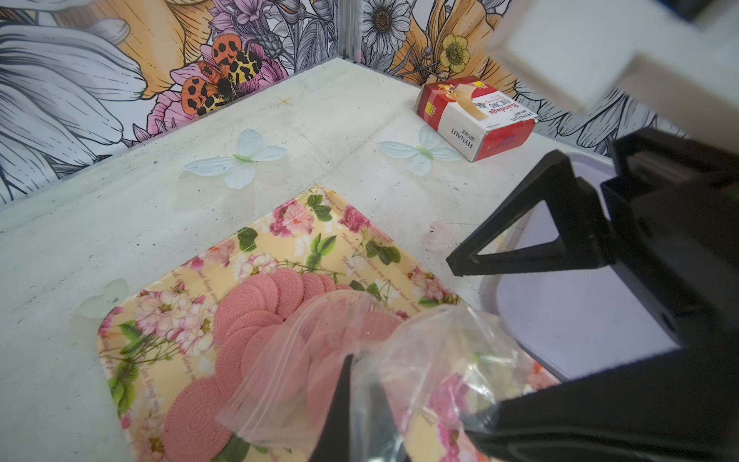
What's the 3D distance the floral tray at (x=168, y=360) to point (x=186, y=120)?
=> That's roughly 35.6 cm.
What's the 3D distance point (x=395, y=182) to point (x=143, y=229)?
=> That's roughly 27.1 cm.
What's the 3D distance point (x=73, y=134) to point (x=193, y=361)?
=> That's roughly 31.4 cm.
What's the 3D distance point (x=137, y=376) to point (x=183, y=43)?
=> That's roughly 38.5 cm.
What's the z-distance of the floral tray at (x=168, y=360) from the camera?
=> I'd say 18.5 cm.
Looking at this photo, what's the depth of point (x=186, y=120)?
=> About 40.7 cm from the camera.
